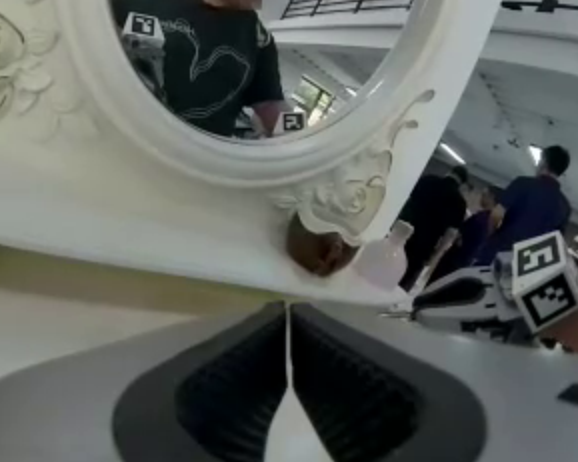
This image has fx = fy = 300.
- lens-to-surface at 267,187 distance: 39.5 cm
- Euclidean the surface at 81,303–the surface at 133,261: 9.5 cm
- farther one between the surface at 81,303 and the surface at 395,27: the surface at 395,27
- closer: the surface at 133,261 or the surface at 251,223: the surface at 133,261
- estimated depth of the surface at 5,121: 22.0 cm
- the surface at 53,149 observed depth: 25.9 cm
